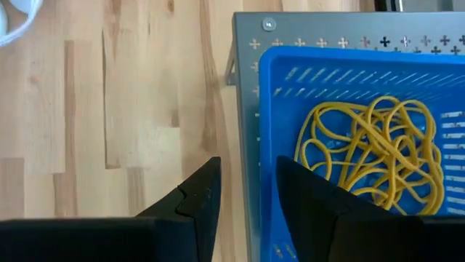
### What is the depth gap between the gripper fingertips and the blue tray at (334, 145), along the approach direction only? Measure in cm. Roughly is fine.
4 centimetres

### Measure the sideways offset of the blue tray at (334, 145) from the jaws.
a. 6 centimetres to the left b. 6 centimetres to the right
b. 6 centimetres to the right

